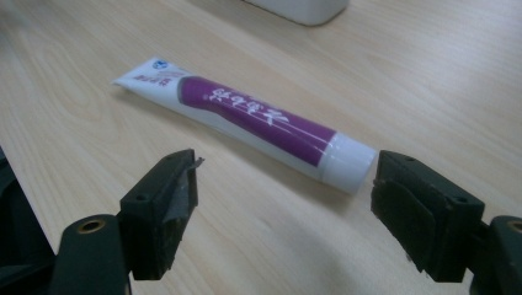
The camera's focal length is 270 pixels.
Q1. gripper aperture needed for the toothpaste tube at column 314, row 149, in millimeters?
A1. about 26 mm

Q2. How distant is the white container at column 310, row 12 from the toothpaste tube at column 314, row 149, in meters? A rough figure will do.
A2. about 0.16 m

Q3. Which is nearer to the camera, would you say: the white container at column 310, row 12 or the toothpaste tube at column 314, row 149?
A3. the toothpaste tube

